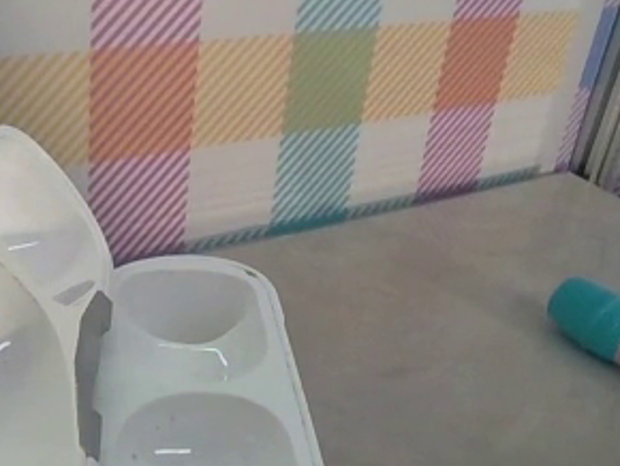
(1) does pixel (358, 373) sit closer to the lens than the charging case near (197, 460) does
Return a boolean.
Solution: false
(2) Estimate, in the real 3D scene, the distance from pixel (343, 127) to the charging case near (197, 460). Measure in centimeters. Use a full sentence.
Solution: The straight-line distance between pixel (343, 127) and the charging case near (197, 460) is 69.5cm.
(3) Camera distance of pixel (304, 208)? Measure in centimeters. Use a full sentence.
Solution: The depth of pixel (304, 208) is 77.3cm.
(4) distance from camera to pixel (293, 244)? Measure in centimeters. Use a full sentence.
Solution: The camera sees pixel (293, 244) at a depth of 71.7cm.
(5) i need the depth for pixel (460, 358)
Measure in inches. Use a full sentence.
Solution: The z-distance from the camera to pixel (460, 358) is 24.1in.
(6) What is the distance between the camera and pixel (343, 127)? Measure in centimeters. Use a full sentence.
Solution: The range from the camera to pixel (343, 127) is 75.7cm.
